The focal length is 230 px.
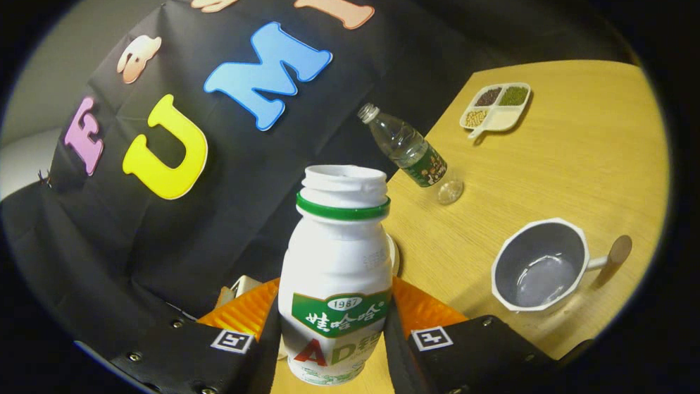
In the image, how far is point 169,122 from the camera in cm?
49.3

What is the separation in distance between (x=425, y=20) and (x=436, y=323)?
932mm

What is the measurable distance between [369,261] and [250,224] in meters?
0.600

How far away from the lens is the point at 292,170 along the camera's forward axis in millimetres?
607

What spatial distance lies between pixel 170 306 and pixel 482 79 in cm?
145.6

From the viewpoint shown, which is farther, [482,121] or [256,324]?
[482,121]

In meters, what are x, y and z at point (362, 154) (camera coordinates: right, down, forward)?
(0.035, -0.137, 0.635)

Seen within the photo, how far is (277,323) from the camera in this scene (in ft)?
0.327

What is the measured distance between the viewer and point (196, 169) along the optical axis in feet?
1.788

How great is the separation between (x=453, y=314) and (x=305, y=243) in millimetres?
82

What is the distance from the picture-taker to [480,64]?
0.629m

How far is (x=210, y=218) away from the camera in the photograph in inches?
23.08

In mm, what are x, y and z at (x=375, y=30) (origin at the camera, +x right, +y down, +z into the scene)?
(93, -598, 544)

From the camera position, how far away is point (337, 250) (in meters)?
0.092

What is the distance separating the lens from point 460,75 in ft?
2.074

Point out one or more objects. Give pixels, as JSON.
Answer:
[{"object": "wooden table", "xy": [583, 156]}]

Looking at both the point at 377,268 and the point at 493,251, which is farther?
the point at 493,251

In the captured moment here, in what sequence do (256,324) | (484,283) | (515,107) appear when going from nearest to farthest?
1. (256,324)
2. (484,283)
3. (515,107)
